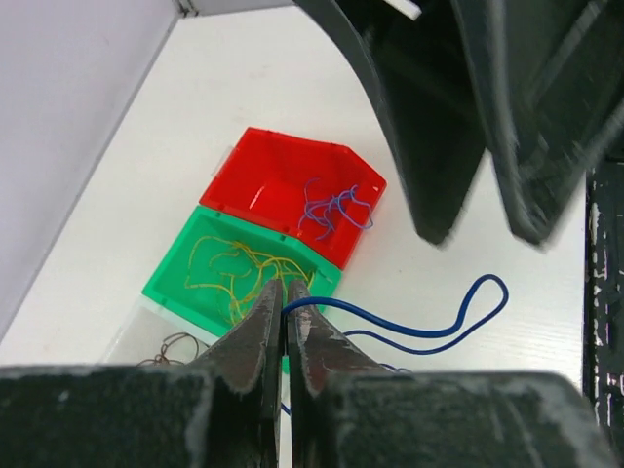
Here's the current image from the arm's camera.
| farther one between the spot at pixel (20, 154) and the spot at pixel (350, 364) | the spot at pixel (20, 154) |
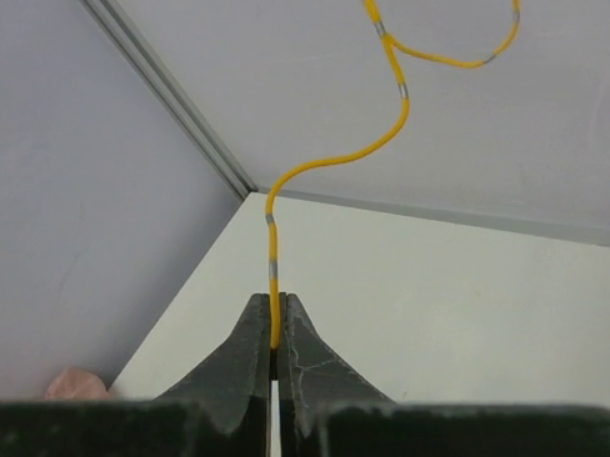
| farther one between the spot at pixel (4, 124) and the spot at pixel (341, 388) | the spot at pixel (4, 124) |
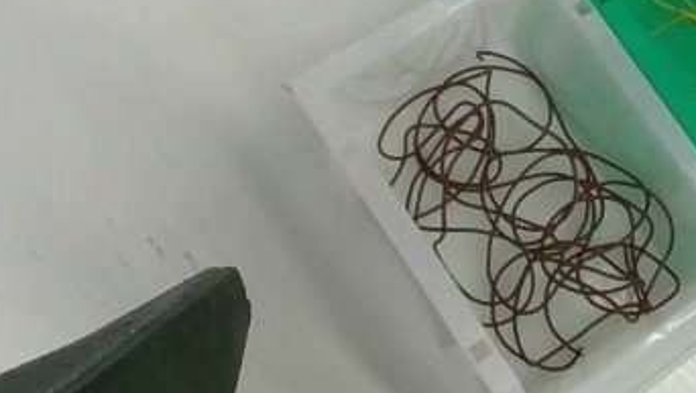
| farther one between the spot at pixel (176, 379) and the spot at pixel (281, 377) | the spot at pixel (281, 377) |
